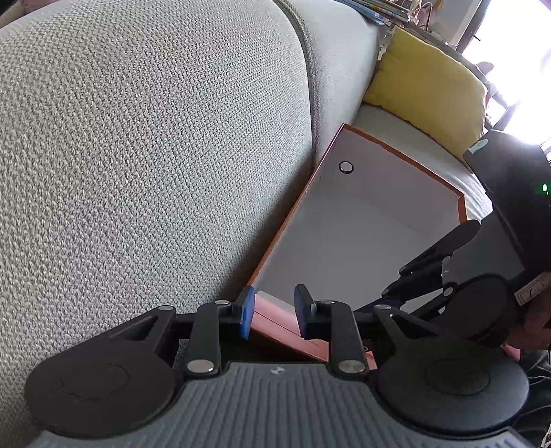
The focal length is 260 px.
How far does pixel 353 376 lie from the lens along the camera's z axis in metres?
0.06
